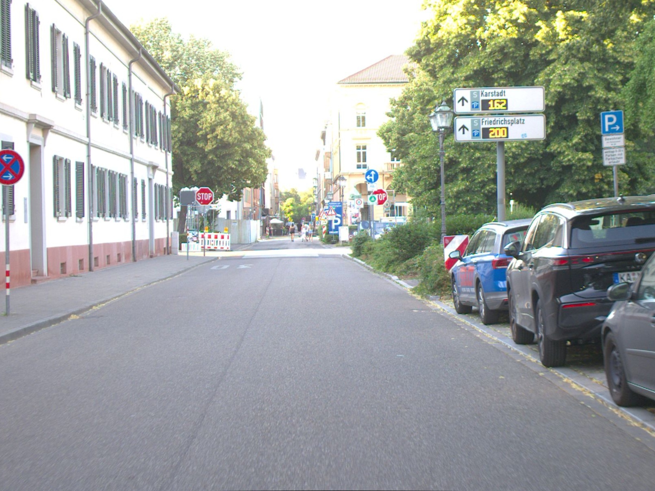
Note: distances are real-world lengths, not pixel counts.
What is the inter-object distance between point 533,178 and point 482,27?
6757 mm

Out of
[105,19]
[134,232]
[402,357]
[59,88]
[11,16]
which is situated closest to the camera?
[402,357]

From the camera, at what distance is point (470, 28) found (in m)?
58.9

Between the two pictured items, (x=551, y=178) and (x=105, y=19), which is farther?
(x=551, y=178)

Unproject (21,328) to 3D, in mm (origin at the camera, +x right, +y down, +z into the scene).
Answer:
(-4256, 1148, 19527)

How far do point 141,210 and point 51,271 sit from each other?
18.3 metres

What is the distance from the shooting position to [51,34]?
117 feet

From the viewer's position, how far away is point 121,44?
160 ft

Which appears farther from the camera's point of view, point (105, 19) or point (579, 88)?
point (579, 88)

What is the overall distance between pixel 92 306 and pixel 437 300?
6435 millimetres

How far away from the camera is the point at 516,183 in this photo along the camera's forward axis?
5786 centimetres

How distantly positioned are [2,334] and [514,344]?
6.81 metres

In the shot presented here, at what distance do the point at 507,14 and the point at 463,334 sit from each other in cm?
4117

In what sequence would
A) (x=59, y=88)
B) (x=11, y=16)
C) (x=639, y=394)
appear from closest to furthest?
(x=639, y=394) → (x=11, y=16) → (x=59, y=88)

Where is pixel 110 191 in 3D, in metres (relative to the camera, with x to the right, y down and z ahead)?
(-7.05, -1.75, 45.63)

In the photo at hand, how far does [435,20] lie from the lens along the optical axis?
6173cm

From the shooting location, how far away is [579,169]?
189 feet

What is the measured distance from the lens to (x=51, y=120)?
35.0 meters

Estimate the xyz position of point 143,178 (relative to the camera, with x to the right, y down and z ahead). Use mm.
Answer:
(-7138, -2582, 54445)

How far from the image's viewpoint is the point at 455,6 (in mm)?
61769

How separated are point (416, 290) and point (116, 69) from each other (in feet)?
65.7

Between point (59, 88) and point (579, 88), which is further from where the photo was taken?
point (579, 88)

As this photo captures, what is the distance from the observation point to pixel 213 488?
7863 millimetres
